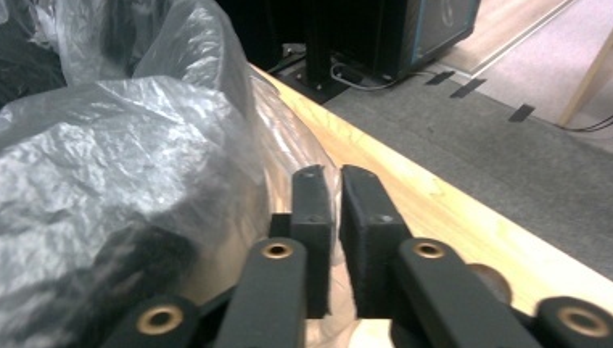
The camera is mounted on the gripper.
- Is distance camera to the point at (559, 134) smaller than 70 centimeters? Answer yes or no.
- No.
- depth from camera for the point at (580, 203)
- 114 centimeters.
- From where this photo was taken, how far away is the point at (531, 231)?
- 109 centimeters.
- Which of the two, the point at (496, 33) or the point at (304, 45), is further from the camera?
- The point at (496, 33).
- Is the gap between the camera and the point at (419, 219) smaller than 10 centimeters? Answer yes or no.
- No.
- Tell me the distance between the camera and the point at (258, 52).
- 149 centimeters.
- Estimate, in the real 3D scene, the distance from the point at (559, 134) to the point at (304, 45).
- 114 centimeters.
